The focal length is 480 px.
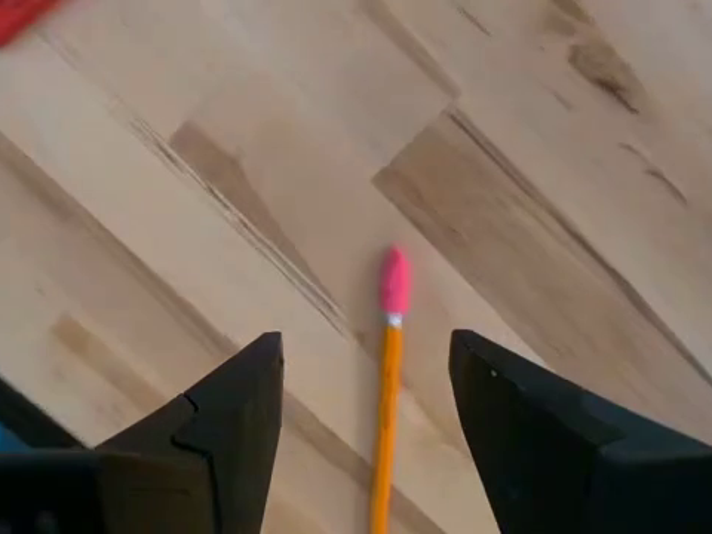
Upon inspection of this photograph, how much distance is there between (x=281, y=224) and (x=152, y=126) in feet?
0.192

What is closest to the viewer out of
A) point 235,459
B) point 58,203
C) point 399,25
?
point 235,459

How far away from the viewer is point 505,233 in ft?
0.591

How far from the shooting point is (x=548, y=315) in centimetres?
18.9

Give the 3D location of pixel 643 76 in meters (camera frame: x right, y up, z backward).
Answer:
(0.094, 0.062, -0.163)

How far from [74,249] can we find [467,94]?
0.160 meters

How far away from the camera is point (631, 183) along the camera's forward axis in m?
0.173

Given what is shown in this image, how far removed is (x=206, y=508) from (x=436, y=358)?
0.149 metres

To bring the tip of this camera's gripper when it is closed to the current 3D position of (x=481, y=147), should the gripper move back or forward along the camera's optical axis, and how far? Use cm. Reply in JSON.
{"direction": "forward", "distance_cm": 6.2}

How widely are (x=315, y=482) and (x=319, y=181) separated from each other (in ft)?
0.445

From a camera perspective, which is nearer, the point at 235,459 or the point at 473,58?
the point at 235,459

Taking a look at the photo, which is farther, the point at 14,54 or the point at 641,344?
the point at 641,344

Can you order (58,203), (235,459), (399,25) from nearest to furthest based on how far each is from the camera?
(235,459) → (399,25) → (58,203)

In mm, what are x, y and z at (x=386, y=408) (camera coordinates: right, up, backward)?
(12, -59, -202)

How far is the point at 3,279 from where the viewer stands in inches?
7.55

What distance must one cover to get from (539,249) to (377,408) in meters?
0.091

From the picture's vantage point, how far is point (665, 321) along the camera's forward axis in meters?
0.189

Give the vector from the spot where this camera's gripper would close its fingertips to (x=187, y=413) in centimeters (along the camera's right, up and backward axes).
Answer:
(-2.8, -0.1, 4.4)

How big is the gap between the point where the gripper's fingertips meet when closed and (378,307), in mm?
81

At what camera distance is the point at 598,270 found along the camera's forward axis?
0.601 feet

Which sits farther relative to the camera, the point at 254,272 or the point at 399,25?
the point at 254,272

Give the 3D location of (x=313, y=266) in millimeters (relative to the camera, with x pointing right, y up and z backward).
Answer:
(-17, 0, -186)

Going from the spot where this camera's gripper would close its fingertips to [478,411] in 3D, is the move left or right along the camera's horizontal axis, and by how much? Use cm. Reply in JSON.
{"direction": "right", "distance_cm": 1.9}

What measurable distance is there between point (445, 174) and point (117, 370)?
6.23 inches

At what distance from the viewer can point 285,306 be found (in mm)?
191

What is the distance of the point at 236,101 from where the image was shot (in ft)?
0.552

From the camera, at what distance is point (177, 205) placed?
18.0 cm
